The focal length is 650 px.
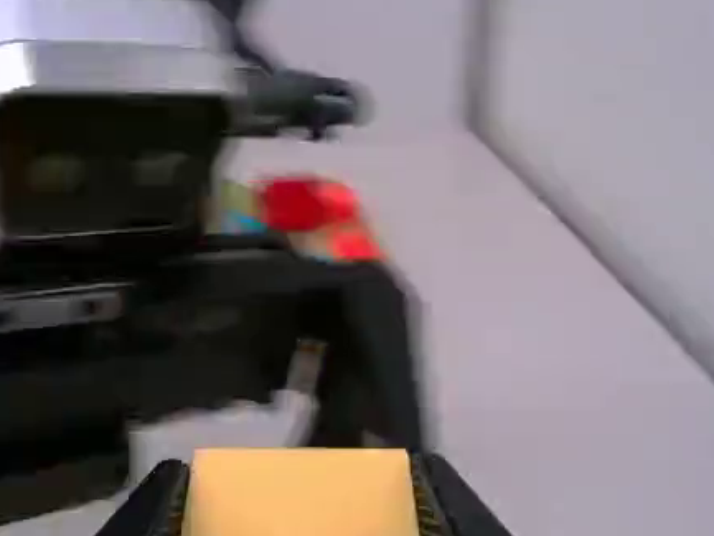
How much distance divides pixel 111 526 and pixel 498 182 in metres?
0.717

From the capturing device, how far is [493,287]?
0.586 meters

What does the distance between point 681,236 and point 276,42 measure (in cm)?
48.2

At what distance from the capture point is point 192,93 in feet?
0.346

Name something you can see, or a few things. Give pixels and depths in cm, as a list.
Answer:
- yellow block (300, 513): 8.8 cm

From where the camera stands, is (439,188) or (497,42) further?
(497,42)

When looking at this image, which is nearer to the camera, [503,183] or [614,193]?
[614,193]

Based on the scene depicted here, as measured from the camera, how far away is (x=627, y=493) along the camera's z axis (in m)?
0.411

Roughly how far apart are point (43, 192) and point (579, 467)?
15.63 inches

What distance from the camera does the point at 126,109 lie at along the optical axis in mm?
102

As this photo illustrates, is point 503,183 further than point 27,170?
Yes

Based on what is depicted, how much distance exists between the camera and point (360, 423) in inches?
6.47

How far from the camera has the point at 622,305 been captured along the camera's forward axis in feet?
1.854

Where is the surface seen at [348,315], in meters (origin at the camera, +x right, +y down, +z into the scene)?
(-0.002, 0.012, 0.165)

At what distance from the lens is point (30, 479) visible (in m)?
0.153

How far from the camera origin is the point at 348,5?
2.480ft

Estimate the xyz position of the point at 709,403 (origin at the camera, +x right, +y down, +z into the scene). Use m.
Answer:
(0.246, 0.095, 0.474)

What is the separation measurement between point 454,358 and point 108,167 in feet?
1.391
